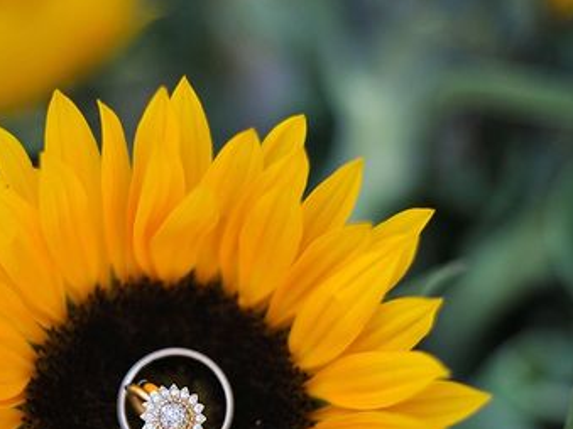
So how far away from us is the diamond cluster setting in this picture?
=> approximately 38.8 cm
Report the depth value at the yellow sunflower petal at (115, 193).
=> approximately 37.4 cm
